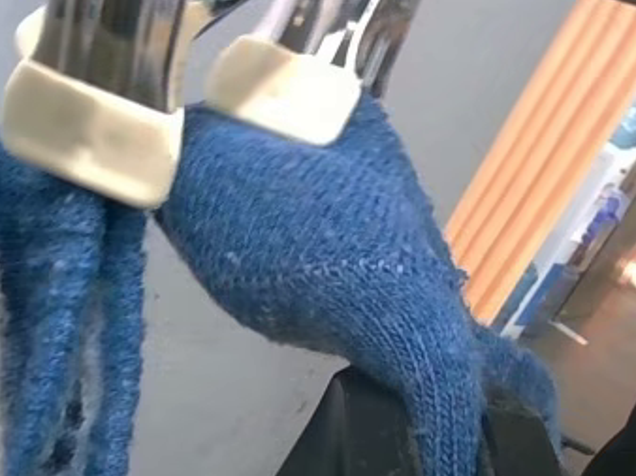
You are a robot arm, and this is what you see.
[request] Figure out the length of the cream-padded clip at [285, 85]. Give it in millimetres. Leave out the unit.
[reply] 18
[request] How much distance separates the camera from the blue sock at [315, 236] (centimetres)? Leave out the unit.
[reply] 8.1
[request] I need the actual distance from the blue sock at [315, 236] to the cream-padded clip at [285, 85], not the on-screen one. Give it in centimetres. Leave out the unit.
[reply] 2.2
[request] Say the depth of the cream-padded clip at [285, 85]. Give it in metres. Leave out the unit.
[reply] 0.090
